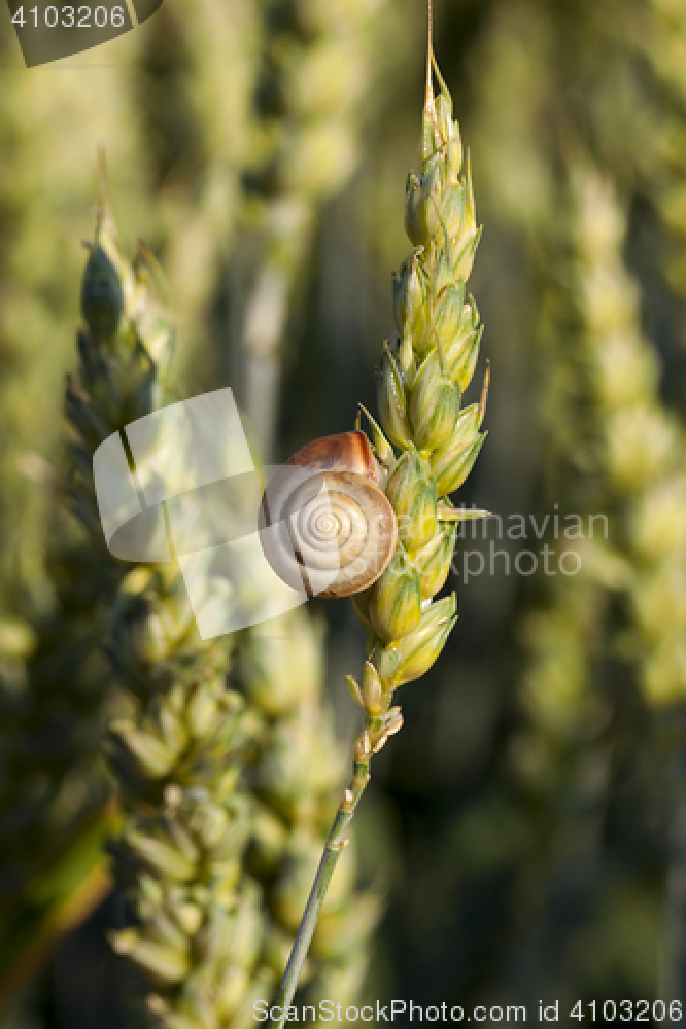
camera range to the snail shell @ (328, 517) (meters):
0.133
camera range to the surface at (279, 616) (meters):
0.191
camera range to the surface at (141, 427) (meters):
0.164
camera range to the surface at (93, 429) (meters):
0.167
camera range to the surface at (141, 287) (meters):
0.173
